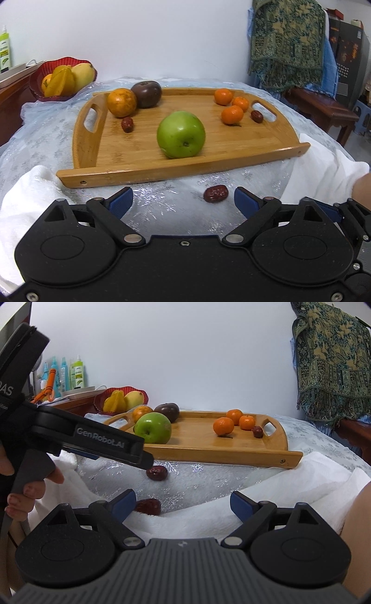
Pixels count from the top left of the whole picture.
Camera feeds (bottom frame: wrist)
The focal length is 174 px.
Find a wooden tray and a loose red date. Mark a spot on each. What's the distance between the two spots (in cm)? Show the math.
Wooden tray: at (209, 451), depth: about 23.3 cm
Loose red date: at (156, 473), depth: about 22.1 cm
Difference in the image plane: about 7.5 cm
Depth difference = 23.3 - 22.1 = 1.2 cm
Distance = sqrt(difference in the image plane^2 + depth difference^2) = sqrt(7.5^2 + 1.2^2) = 7.6 cm
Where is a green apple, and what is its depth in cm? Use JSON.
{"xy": [153, 427], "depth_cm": 25.8}
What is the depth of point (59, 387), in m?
0.595
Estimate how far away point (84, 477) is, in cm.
23.1
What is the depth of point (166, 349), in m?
0.732
